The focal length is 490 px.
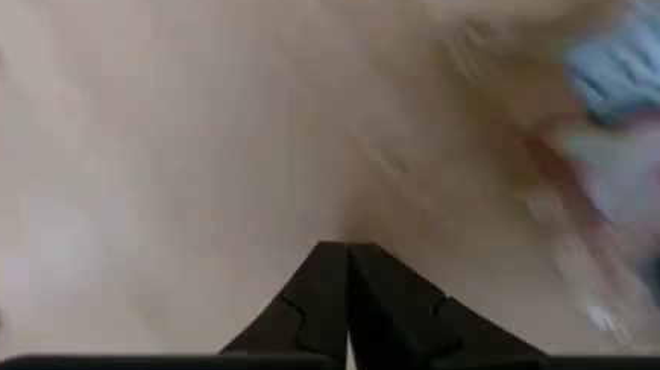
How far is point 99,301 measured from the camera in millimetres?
102

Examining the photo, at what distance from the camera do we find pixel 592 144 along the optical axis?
7.0 cm

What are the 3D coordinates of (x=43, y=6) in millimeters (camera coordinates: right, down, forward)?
(-46, -29, 74)

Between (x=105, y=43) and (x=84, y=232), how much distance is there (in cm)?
3.9

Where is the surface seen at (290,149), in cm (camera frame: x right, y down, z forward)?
(-0.6, -0.6, 7.8)

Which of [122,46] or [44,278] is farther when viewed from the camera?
[44,278]

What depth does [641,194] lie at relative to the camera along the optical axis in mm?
72

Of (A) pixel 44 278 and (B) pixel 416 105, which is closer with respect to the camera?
(B) pixel 416 105

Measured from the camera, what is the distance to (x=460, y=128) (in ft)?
0.238

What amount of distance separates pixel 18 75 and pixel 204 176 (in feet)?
0.121

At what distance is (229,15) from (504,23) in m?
0.038

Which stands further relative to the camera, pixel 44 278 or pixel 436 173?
pixel 44 278

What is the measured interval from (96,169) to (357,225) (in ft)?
0.158

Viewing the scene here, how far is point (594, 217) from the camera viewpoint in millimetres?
75

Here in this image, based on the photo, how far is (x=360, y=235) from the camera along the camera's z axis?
0.083m

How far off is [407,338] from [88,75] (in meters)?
0.065

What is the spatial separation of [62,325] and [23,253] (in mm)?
19

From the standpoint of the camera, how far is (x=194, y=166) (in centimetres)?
8.3

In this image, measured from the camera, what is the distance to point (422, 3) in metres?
0.065

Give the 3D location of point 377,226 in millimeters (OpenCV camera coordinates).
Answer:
(8, 7, 82)

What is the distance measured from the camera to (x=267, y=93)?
0.245ft
